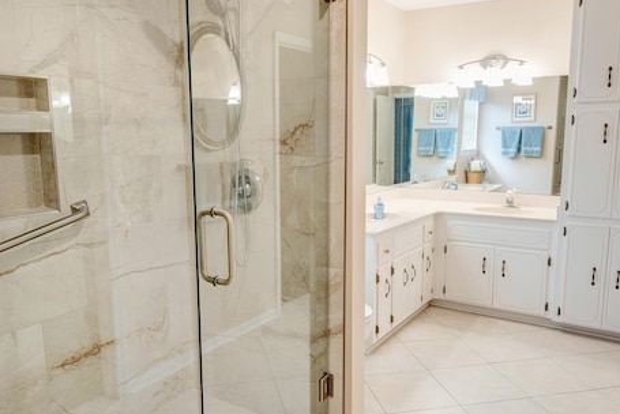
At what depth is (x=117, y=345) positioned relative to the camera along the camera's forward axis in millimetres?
2346

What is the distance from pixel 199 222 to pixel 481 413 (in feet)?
5.86

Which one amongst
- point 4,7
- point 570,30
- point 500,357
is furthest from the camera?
point 570,30

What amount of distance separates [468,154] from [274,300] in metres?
2.76

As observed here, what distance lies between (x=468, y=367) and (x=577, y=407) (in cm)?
64

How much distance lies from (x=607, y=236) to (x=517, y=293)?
29.3 inches

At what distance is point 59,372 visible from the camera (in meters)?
2.11

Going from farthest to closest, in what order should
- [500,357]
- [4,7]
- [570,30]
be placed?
[570,30] > [500,357] > [4,7]

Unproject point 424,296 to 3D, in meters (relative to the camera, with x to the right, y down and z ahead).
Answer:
(0.91, 0.71, 3.93)

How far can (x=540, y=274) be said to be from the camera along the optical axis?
3662 millimetres

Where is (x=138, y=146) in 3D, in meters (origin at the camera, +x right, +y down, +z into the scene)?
(-0.81, -0.29, 2.33)

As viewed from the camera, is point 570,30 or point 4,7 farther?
point 570,30

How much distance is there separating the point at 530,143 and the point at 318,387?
9.43 feet

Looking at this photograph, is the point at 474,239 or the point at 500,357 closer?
the point at 500,357

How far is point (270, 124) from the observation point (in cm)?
210

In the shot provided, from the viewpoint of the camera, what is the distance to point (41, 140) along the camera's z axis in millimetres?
1995

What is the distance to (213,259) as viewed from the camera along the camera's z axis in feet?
6.63

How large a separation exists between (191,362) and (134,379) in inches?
11.6

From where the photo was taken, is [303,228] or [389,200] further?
[389,200]

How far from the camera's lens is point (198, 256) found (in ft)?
6.48

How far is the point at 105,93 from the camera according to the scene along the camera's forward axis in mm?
2189

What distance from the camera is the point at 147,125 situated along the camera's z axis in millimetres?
2357

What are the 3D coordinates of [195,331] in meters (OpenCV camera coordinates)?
(-0.59, 0.64, 2.52)
